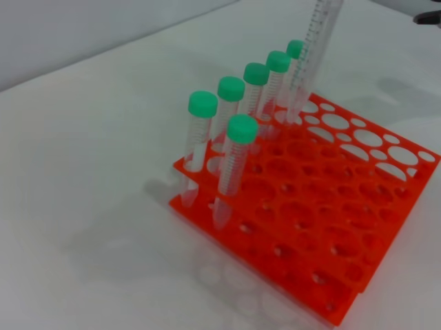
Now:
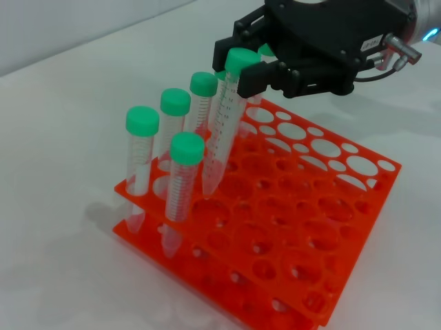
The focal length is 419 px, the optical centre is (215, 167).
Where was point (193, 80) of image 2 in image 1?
[247, 69]
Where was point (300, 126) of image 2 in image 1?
[343, 117]
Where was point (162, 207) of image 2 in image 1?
[215, 182]
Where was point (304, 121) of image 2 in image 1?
[348, 112]
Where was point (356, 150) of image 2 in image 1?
[397, 141]
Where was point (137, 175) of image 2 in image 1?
[194, 153]
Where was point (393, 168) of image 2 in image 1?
[432, 159]
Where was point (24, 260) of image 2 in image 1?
[93, 225]
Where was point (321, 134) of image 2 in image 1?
[363, 125]
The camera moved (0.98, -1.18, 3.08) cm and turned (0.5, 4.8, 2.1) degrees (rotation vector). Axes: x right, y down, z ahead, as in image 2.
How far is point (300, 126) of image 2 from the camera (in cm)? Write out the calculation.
Match in image 1: (343, 117)
Lens distortion: small
Without the rotation = (343, 117) rotated by (-0.5, -4.8, -2.1) degrees = (304, 118)
Disparity in y = 118 - 126 = -8 px, too small to triangulate
Depth by eye ~ 43.8 cm
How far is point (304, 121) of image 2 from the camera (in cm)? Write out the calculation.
Match in image 1: (348, 112)
Lens distortion: small
Without the rotation = (348, 112) rotated by (-0.5, -4.8, -2.1) degrees = (308, 113)
Disparity in y = 113 - 121 = -8 px, too small to triangulate
Depth by eye ~ 44.3 cm
